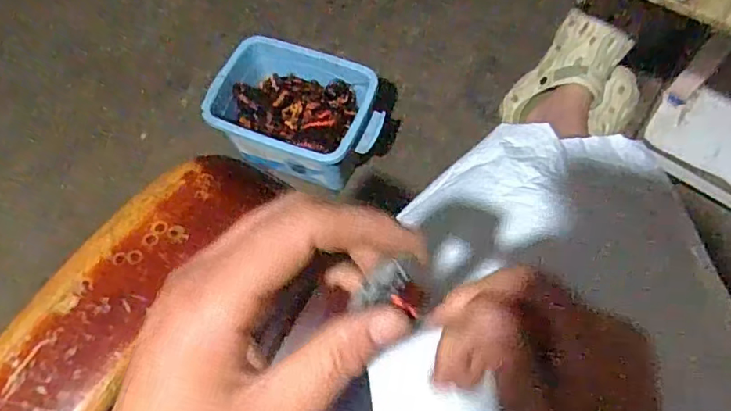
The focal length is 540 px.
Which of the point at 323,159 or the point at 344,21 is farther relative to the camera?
the point at 344,21

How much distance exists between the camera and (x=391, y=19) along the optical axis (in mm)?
1069

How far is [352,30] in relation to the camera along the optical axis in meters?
1.12

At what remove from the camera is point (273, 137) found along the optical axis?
87.8 centimetres

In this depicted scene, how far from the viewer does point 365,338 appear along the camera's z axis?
7.23 inches

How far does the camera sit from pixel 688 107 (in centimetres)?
85.3

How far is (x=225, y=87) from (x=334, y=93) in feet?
0.61

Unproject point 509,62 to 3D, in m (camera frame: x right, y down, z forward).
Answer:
(0.272, -0.270, 1.014)

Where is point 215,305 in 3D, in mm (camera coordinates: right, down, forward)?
(-46, 31, 165)

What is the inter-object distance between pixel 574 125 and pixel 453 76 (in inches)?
12.94

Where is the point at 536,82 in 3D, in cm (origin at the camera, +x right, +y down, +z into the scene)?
(26.5, -19.1, 83.0)

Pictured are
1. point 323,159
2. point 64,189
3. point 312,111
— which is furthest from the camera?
point 64,189

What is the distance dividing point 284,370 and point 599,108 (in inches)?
31.25

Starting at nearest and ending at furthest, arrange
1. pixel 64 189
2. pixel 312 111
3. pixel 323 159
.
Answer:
pixel 323 159 → pixel 312 111 → pixel 64 189

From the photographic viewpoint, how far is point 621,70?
827 mm

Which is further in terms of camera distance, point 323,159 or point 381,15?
point 381,15

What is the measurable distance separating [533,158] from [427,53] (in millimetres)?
547

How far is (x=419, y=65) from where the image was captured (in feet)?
3.46

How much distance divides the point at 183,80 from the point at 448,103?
52.9 cm

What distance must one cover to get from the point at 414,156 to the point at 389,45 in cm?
23.7

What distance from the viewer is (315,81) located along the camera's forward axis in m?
0.94

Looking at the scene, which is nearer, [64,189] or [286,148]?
[286,148]

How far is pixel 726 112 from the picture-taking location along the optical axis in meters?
0.85
